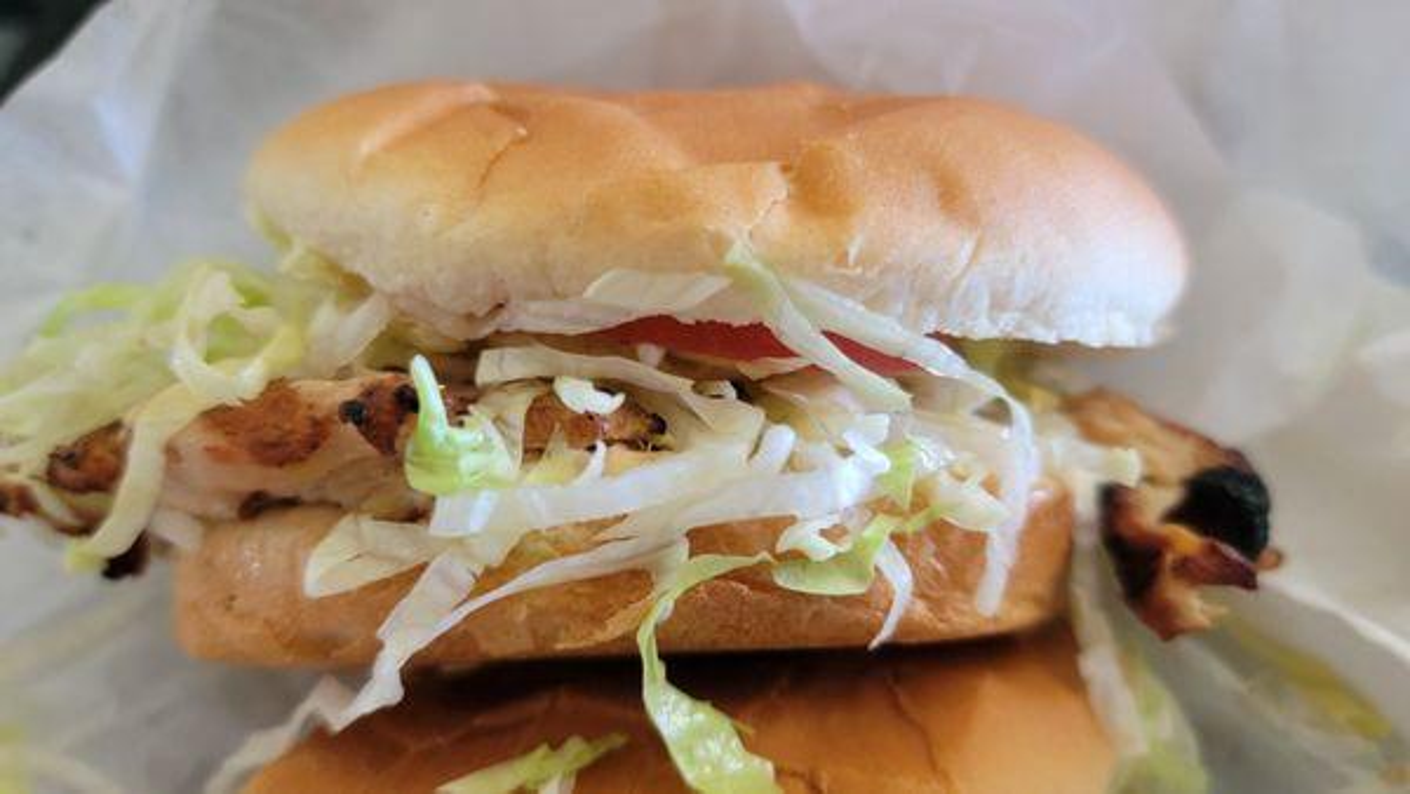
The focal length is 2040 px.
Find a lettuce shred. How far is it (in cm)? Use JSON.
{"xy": [452, 445], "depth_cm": 23.4}
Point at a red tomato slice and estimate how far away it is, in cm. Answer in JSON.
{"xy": [739, 341], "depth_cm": 25.0}
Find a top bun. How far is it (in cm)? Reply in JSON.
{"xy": [715, 189], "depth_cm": 23.9}
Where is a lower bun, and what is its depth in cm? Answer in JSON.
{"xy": [593, 614], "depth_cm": 24.6}
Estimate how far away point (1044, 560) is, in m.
0.269
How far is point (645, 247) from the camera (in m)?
0.237
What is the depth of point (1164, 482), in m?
0.284
